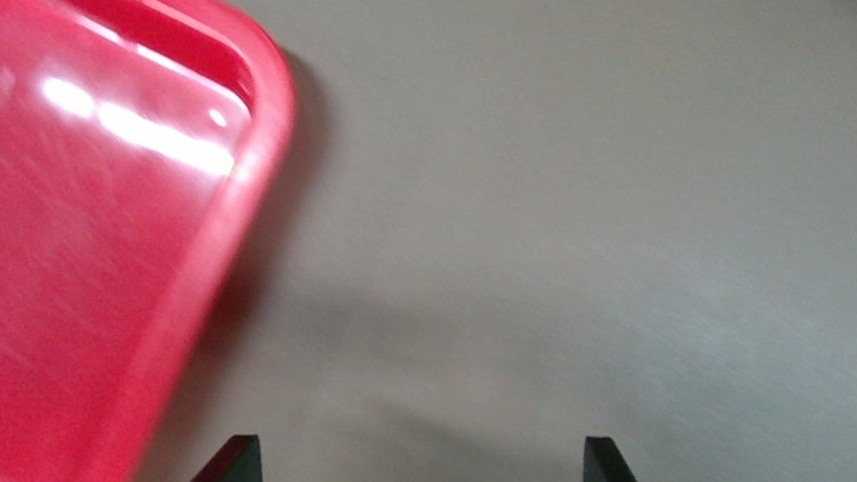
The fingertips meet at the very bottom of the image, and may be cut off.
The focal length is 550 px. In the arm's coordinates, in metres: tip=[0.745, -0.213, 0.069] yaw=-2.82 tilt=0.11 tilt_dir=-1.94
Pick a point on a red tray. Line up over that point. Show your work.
Red tray: at (146, 97)
Where the gripper would land: (422, 408)
Gap right in the picture ~ -0.109 m
Gap up in the picture ~ 0.131 m
Picture right, in the arm's axes = (cos(yaw), sin(yaw)) = (cos(-2.82), sin(-2.82)) = (-0.949, -0.316)
Picture up, in the arm's axes = (-sin(yaw), cos(yaw)) = (0.316, -0.949)
Move = gap right * picture right + gap up * picture up = -0.109 * (-0.949, -0.316) + 0.131 * (0.316, -0.949) = (0.145, -0.090) m
Goal = tip + move = (0.745, -0.213) + (0.145, -0.090) = (0.890, -0.303) m
Length of the move = sqrt(0.145**2 + (-0.090)**2) = 0.171 m
Lined up before moving (within 0.02 m)? 0.171 >= 0.02, so no
